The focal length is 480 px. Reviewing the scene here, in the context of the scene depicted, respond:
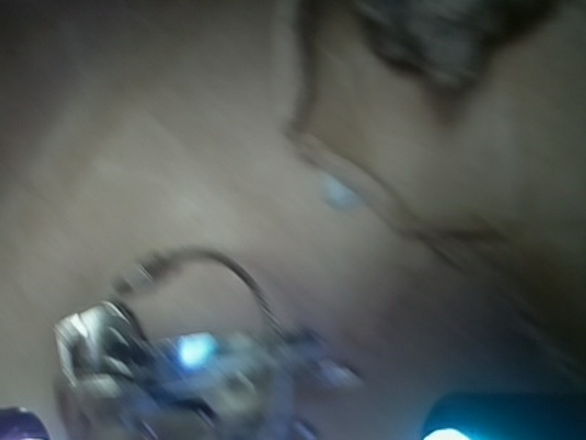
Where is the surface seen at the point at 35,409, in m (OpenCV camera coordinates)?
(-0.057, 0.042, 0.095)

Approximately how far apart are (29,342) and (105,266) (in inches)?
0.98

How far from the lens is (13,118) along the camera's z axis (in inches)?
3.75

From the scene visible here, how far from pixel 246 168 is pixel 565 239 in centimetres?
6.5

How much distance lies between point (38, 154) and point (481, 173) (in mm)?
93

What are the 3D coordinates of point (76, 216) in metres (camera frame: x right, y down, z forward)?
(-0.047, -0.001, 0.099)

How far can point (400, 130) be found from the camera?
10.1 cm

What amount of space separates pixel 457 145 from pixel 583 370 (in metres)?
0.051

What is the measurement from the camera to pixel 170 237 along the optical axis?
0.099 meters

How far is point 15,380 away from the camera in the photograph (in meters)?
0.095

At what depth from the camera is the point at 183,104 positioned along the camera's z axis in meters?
0.102

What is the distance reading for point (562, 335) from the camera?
0.097m

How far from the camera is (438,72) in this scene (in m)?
0.077

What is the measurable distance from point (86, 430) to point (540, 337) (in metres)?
0.096

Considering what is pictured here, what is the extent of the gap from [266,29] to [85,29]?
0.038 meters

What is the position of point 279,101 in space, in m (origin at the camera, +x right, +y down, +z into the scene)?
(-0.003, -0.025, 0.102)

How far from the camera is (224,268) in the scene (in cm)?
9.9

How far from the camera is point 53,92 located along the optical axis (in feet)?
0.321
